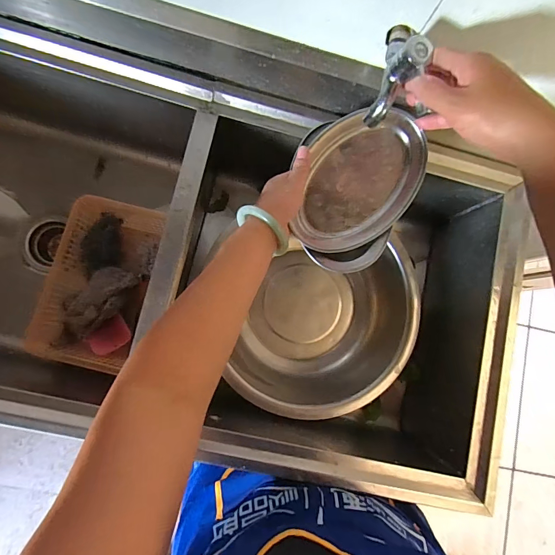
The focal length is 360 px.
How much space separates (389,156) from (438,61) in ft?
0.499

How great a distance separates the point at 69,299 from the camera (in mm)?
604

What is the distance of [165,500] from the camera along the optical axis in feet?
0.766

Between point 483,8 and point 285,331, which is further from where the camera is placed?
point 285,331

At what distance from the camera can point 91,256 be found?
625 mm

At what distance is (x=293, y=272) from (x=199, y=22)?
427 millimetres

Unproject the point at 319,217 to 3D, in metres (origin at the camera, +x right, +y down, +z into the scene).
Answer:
(0.058, -0.083, 0.498)

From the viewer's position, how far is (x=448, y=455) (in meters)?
0.539

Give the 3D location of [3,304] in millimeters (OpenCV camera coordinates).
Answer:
(-513, 50, 672)

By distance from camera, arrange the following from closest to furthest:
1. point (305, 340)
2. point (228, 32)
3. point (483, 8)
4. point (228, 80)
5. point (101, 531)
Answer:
1. point (101, 531)
2. point (483, 8)
3. point (228, 32)
4. point (228, 80)
5. point (305, 340)

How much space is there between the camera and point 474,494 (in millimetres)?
493

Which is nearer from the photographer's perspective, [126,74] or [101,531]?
[101,531]

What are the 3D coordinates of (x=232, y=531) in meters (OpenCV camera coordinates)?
(-0.050, 0.279, 0.395)

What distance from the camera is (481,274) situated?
1.861ft

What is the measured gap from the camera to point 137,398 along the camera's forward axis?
27.9 cm

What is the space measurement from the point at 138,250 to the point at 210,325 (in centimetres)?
39.7

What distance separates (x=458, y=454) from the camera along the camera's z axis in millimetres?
517

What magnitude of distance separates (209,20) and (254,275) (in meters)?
0.318

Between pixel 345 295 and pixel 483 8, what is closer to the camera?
pixel 483 8

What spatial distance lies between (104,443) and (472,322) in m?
0.535

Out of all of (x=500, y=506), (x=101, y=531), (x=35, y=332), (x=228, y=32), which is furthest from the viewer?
(x=500, y=506)

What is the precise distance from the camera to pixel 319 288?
70.4cm

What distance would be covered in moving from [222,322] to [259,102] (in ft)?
1.086
